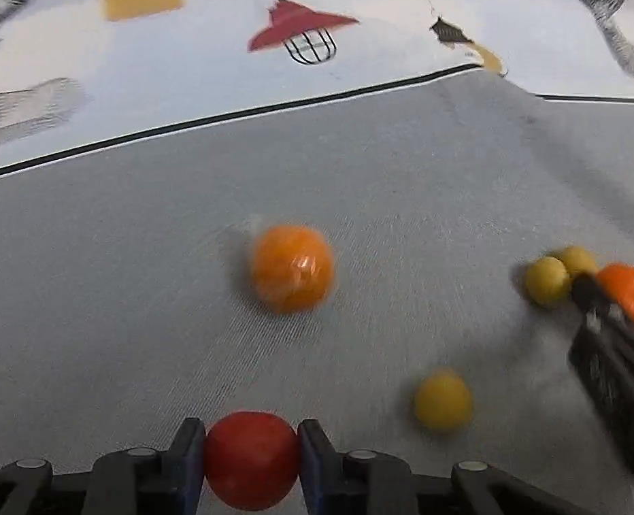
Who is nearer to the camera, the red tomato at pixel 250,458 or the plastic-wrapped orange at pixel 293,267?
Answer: The red tomato.
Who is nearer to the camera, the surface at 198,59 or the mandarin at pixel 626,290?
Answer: The mandarin at pixel 626,290.
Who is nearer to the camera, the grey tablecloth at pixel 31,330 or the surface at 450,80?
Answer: The grey tablecloth at pixel 31,330.
